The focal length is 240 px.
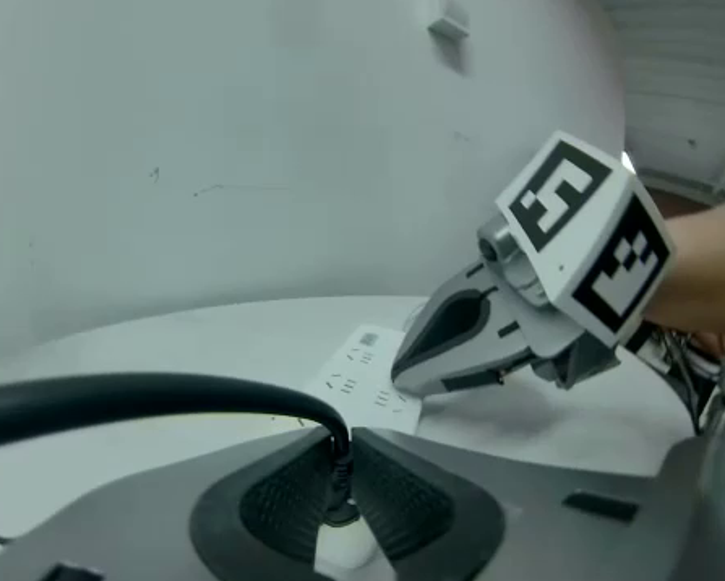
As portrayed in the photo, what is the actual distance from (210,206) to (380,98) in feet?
1.142

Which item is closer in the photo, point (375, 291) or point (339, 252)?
point (339, 252)

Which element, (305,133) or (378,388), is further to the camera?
(305,133)

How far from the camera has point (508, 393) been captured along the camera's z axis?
0.238m

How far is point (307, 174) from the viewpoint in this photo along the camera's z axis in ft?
1.235

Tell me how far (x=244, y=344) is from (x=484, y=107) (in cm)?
70.4

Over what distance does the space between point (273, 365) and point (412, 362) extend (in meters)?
0.156

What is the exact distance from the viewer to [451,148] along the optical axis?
487 millimetres

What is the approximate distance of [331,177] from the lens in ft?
1.302

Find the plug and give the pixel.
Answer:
[338,477]

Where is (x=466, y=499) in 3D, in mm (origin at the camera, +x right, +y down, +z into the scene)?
(27, 51, 47)

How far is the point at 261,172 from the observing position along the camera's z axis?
34.3cm

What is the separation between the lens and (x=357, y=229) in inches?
17.81

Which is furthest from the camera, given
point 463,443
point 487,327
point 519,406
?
point 519,406

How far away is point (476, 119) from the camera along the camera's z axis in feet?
1.611

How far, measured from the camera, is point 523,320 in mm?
129

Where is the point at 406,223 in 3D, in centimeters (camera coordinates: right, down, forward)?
(9.1, -13.9, 49.7)

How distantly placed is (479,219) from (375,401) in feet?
1.882
